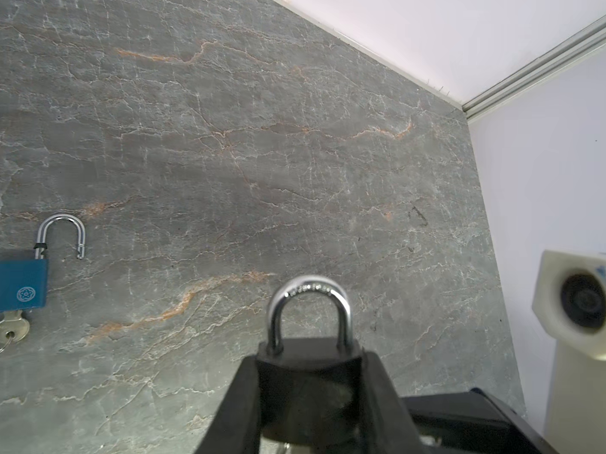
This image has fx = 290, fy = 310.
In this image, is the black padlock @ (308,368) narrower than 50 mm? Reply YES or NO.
YES.

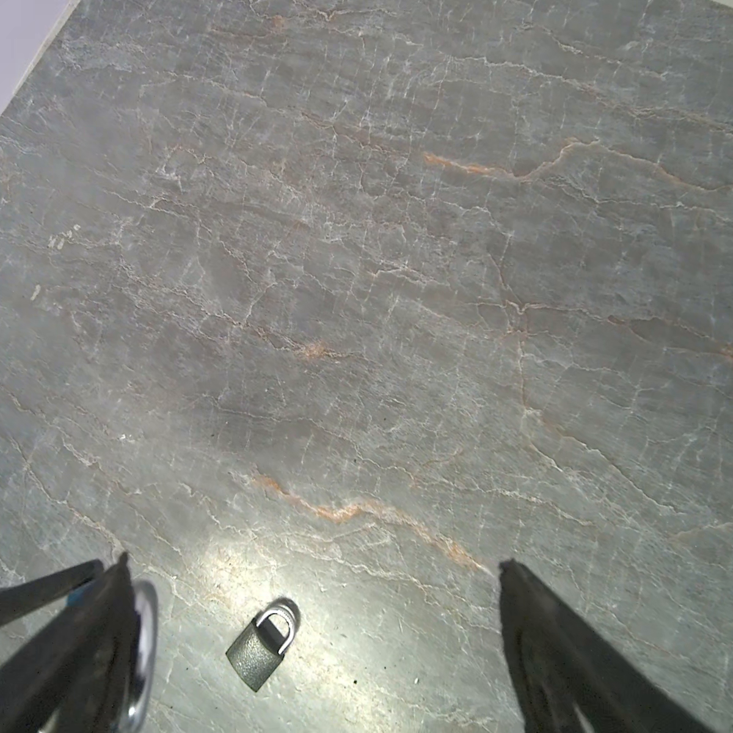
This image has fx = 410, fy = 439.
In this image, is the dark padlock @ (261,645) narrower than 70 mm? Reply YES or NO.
YES.

